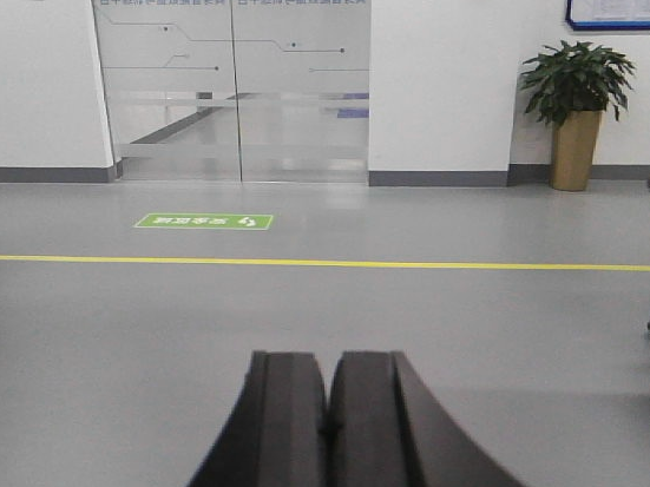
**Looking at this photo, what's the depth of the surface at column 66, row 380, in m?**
1.83

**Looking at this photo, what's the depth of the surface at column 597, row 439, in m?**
1.54

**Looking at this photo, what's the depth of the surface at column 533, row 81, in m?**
3.78

